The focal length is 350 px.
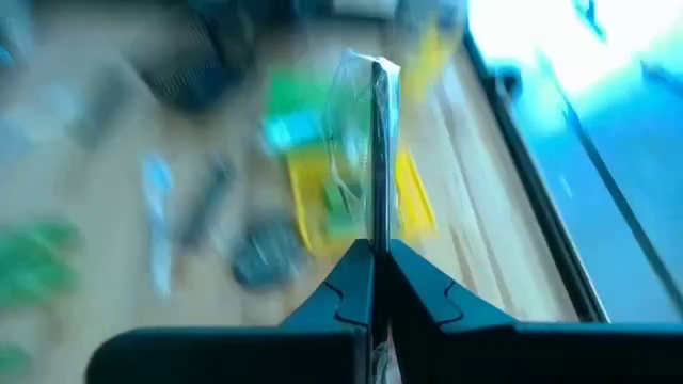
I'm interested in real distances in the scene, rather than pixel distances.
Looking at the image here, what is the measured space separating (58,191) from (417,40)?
475mm

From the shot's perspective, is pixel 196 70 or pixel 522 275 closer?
pixel 522 275

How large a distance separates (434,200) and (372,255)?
1.311ft

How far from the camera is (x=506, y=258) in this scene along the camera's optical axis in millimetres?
445

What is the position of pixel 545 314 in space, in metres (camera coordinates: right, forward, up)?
(0.236, 0.413, -0.145)

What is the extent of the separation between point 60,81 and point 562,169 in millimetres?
785

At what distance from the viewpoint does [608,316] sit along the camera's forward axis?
1.463 ft

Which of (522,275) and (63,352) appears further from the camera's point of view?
(522,275)

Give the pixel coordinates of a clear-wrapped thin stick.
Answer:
[375,149]

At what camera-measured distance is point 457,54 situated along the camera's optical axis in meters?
0.664

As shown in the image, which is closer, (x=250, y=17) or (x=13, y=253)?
(x=13, y=253)

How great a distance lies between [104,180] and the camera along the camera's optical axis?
407 millimetres

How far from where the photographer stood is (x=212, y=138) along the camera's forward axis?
18.35 inches

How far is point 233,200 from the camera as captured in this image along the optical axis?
0.424m

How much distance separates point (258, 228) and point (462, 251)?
0.834 ft

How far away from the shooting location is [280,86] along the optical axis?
0.465m

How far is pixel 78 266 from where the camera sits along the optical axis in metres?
0.353

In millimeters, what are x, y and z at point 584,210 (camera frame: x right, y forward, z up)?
(377, 552, -28)
